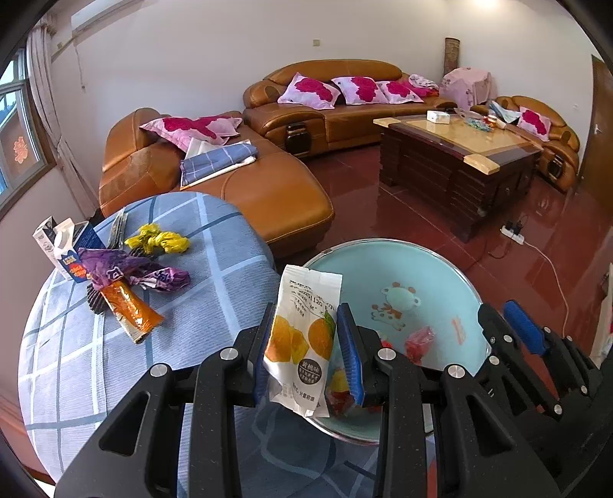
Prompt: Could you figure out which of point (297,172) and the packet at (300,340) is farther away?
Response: Farther: point (297,172)

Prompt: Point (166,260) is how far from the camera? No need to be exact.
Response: The camera is 28 cm from point (166,260).

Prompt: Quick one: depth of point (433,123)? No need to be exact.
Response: 117 cm, roughly.

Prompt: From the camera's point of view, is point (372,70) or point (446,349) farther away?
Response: My answer is point (372,70).

